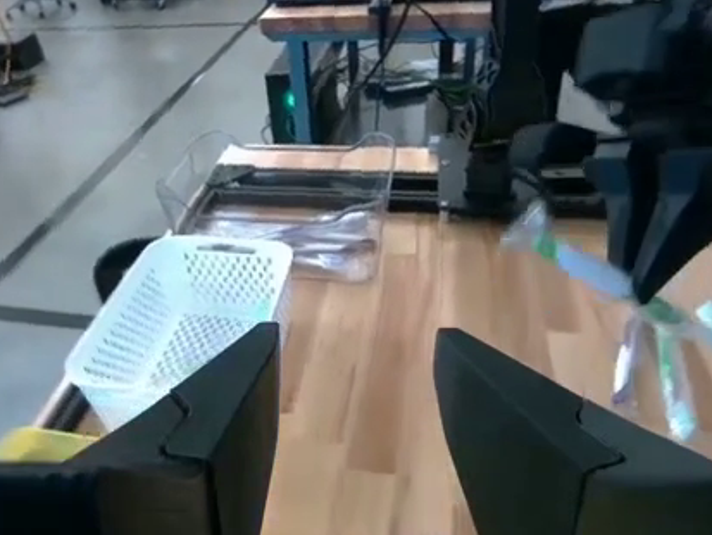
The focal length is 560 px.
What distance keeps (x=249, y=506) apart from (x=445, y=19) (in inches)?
66.17

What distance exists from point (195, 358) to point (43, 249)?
2030 mm

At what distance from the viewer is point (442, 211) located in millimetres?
708

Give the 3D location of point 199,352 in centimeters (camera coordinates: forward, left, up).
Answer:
(53.4, 15.4, -8.3)

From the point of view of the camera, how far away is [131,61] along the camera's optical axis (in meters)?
4.06

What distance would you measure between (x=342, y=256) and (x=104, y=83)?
3763 millimetres

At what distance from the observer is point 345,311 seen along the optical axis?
584mm

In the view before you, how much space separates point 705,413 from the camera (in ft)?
1.55

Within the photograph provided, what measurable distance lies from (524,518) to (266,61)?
4.17m

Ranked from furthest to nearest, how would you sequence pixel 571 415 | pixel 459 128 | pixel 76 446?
pixel 459 128 → pixel 76 446 → pixel 571 415

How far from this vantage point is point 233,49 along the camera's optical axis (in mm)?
4199

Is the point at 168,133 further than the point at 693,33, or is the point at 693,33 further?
the point at 168,133

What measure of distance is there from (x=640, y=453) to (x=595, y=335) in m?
0.52

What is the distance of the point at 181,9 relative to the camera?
16.827 ft

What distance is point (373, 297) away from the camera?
60.0cm

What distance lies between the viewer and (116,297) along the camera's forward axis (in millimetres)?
486

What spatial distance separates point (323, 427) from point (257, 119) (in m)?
2.89

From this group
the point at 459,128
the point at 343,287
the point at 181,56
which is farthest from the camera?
the point at 181,56

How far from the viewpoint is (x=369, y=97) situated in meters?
2.71

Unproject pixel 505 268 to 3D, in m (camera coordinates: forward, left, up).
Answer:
(0.631, -0.163, -0.001)

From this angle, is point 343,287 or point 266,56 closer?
point 343,287

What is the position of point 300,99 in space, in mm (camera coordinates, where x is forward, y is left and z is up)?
(1773, 180, 538)

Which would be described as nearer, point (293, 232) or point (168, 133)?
point (293, 232)
